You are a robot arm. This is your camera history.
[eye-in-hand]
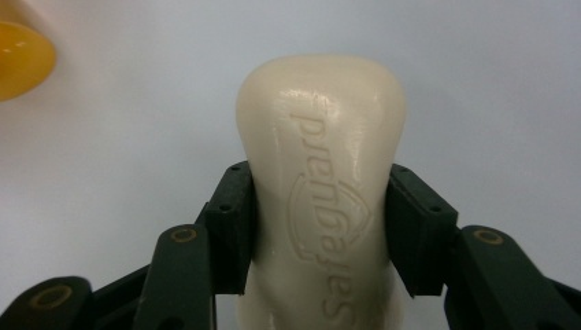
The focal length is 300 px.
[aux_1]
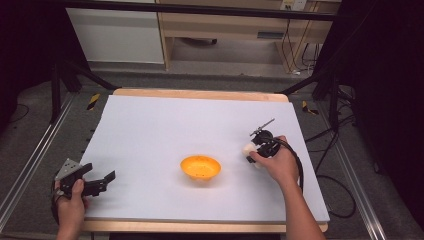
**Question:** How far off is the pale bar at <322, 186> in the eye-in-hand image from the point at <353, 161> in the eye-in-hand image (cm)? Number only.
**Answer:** 1.1

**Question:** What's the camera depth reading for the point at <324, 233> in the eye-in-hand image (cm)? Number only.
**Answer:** 7.8

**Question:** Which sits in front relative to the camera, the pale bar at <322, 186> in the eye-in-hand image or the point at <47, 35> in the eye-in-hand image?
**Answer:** pale bar at <322, 186> in the eye-in-hand image

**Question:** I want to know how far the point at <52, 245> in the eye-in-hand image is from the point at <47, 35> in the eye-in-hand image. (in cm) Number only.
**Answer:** 10.5

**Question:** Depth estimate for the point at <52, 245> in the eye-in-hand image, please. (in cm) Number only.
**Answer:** 14.0

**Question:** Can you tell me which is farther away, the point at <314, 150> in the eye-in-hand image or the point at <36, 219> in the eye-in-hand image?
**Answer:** point at <36, 219> in the eye-in-hand image

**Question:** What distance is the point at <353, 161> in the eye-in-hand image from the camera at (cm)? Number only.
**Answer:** 8.0

